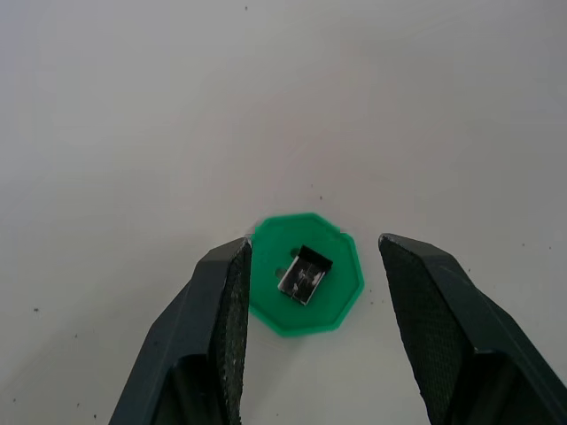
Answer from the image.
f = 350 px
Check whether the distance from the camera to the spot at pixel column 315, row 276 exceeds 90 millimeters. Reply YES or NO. YES
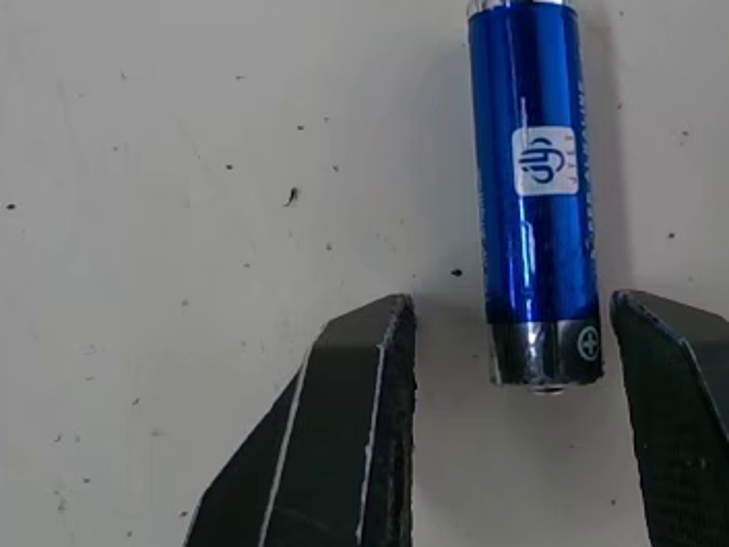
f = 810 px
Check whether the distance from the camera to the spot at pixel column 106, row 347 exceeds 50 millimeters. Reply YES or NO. YES
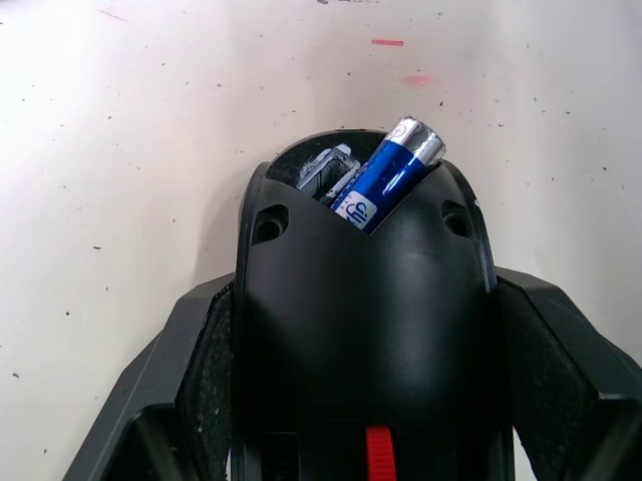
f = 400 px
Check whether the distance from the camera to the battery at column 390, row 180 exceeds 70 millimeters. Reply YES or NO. YES
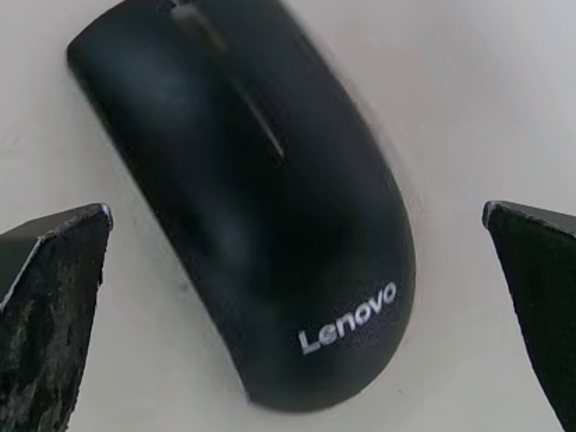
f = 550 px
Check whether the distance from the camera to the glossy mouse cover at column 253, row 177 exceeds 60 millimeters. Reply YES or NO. YES
